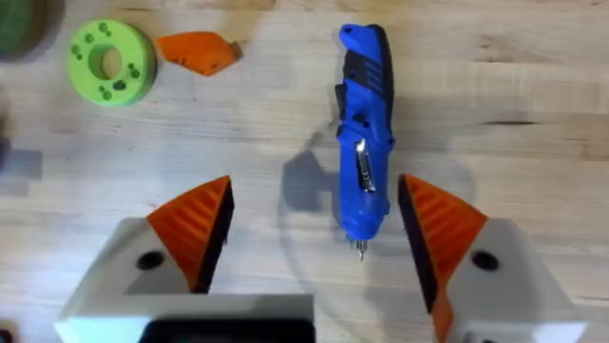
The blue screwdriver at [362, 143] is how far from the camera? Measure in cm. 32.0
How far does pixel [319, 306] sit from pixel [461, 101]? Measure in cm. 26.2
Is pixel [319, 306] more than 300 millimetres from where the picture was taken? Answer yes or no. Yes
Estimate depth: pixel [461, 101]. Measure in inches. 13.7
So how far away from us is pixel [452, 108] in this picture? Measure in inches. 13.8
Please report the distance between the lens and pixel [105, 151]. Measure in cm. 39.0
